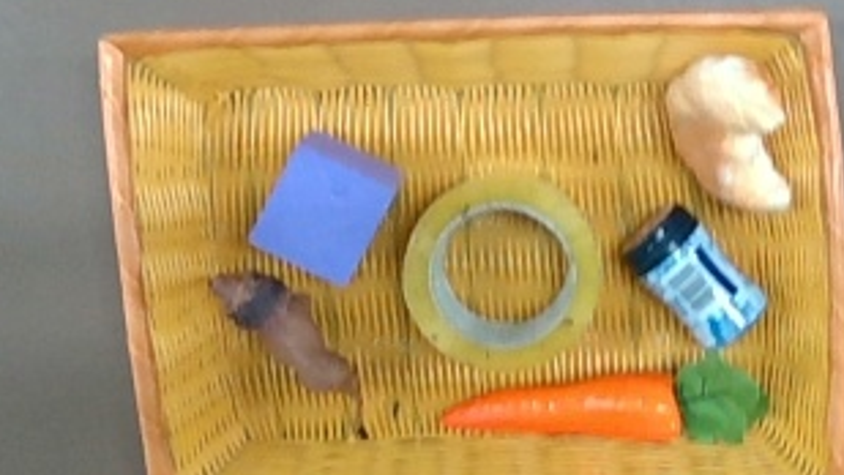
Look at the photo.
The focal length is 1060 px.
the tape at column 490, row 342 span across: 11 cm.
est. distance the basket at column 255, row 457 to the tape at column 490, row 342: 16 cm.
